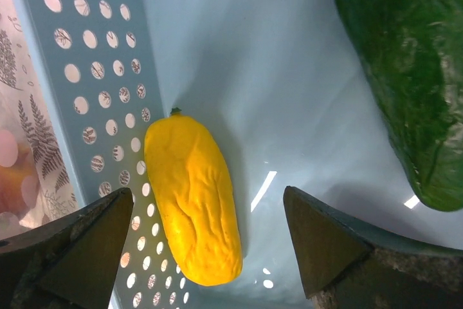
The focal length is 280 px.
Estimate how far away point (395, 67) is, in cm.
11.0
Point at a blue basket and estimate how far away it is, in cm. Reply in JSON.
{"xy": [43, 64], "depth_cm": 11.5}
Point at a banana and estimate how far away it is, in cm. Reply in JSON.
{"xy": [191, 193], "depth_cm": 15.7}
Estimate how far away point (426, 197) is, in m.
0.133
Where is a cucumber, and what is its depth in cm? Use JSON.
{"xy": [422, 90], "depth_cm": 10.9}
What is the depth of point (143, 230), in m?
0.174
